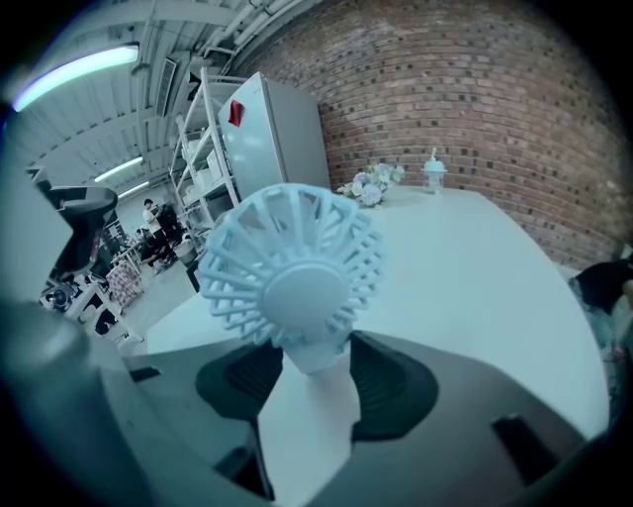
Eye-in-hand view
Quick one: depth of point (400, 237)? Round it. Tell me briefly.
About 28 cm from the camera.

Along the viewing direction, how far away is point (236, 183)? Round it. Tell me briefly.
Depth: 101 cm.

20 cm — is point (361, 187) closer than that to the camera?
no

